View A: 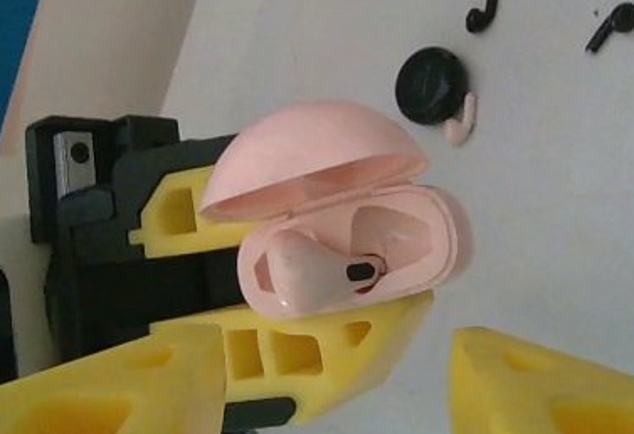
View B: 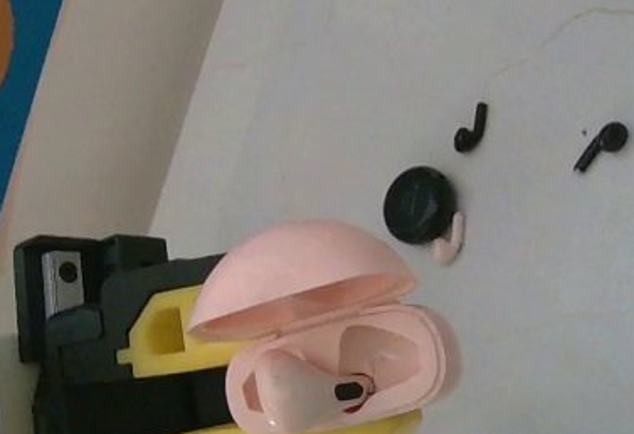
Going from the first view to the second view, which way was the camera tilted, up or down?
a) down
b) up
b
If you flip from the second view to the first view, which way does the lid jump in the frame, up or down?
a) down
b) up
b
